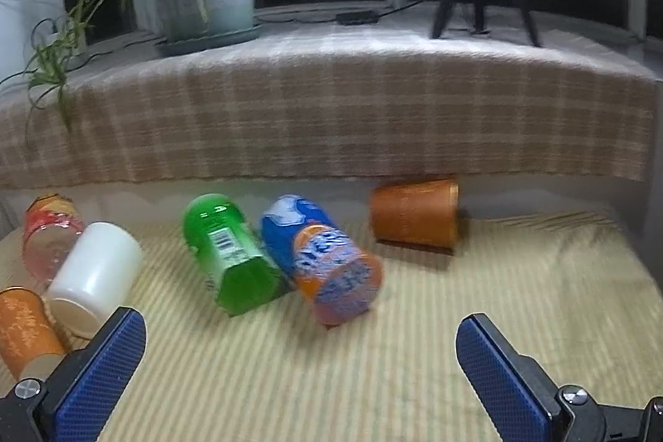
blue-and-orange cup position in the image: (326, 260)
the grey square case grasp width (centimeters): not visible
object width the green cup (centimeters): 6
